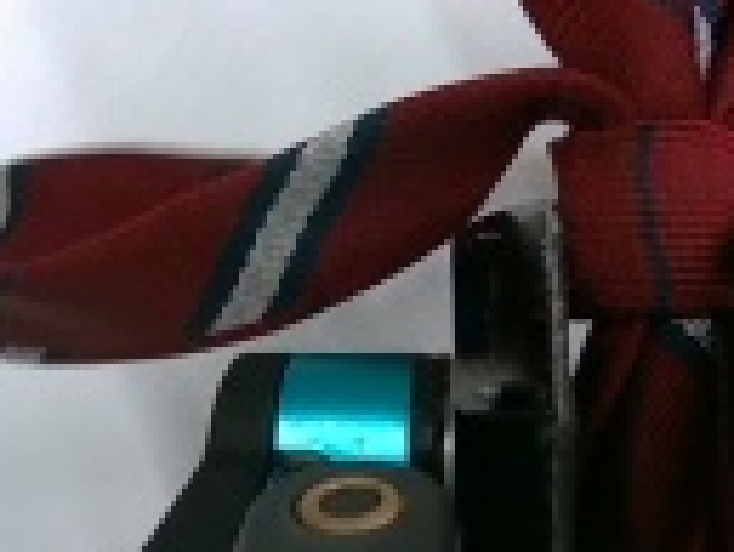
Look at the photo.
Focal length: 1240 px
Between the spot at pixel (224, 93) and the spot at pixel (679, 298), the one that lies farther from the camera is the spot at pixel (224, 93).
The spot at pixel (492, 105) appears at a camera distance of 10.1 cm.
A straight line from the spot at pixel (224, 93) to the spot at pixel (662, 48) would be 9.8 cm long.
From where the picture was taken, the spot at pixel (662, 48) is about 10.0 cm away.
